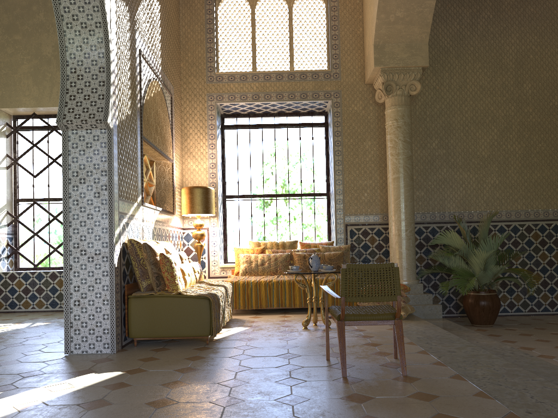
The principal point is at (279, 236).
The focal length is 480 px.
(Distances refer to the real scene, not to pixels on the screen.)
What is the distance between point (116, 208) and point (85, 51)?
2200 millimetres

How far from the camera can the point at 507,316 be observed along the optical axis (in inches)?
455

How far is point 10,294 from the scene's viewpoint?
11.6 meters

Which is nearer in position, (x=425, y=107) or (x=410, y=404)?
(x=410, y=404)

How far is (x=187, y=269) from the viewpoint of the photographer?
26.7 feet

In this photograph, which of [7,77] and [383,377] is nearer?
[383,377]

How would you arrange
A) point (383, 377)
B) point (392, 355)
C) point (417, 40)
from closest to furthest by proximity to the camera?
point (383, 377) → point (392, 355) → point (417, 40)

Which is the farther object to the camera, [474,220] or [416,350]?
[474,220]

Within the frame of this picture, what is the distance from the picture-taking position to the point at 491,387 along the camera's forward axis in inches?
184

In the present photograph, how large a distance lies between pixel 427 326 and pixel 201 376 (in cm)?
447

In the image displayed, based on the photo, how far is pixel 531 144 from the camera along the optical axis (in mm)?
11713

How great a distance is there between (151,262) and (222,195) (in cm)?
546

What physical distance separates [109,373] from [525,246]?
10.1 metres

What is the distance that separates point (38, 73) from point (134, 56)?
17.3 ft

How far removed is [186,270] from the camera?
801 cm

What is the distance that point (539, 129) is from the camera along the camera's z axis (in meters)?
11.7

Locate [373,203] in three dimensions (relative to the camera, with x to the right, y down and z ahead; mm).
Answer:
(2287, -791, 11674)

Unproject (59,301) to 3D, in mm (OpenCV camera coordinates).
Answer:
(-5292, 1587, 11612)

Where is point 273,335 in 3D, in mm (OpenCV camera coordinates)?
(-83, 1596, 7719)

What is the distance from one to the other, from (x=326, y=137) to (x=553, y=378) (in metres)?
8.50

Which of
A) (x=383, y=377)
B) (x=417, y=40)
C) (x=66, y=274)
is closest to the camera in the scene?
(x=383, y=377)

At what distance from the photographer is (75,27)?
6.61m

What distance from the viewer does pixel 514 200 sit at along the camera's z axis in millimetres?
11676
